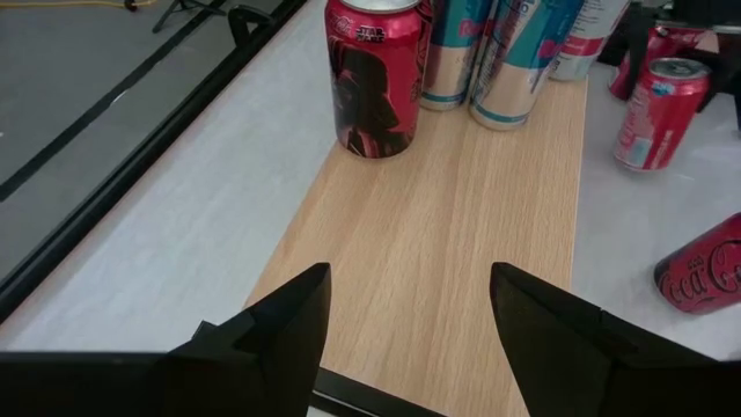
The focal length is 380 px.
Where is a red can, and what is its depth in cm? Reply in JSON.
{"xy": [698, 272], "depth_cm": 35.0}
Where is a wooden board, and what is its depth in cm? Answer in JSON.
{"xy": [412, 218], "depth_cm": 27.0}
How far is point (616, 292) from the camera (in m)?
0.397
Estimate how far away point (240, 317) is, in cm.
7.1
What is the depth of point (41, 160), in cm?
153.8
